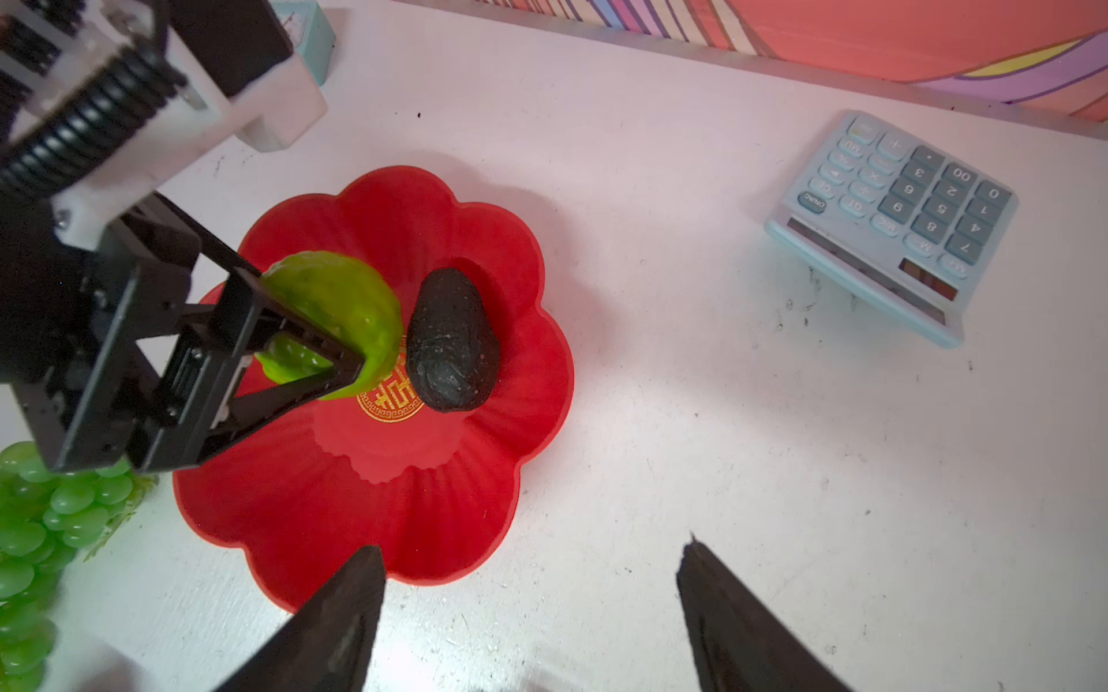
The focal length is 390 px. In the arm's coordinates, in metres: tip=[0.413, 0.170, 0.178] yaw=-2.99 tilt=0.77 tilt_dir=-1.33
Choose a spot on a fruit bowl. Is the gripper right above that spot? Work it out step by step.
Fruit bowl: pixel (367, 469)
Where the gripper would land: (559, 509)
Offset right in the picture ≈ -0.132 m
Offset up in the picture ≈ 0.022 m
Picture right, in the arm's axes = (cos(yaw), sin(yaw)) = (cos(-2.99), sin(-2.99)) = (-0.989, -0.151)
Picture up, in the arm's axes = (-sin(yaw), cos(yaw)) = (0.151, -0.989)
Move = offset right · picture right + offset up · picture up = -0.132 · (-0.989, -0.151) + 0.022 · (0.151, -0.989) = (0.134, -0.002) m
New position = tip + move = (0.413, 0.170) + (0.134, -0.002) = (0.547, 0.168) m
Distance to move = √(0.134² + (-0.002)²) = 0.134 m
Lined up (within 0.02 m)? 0.134 ≥ 0.02, so no
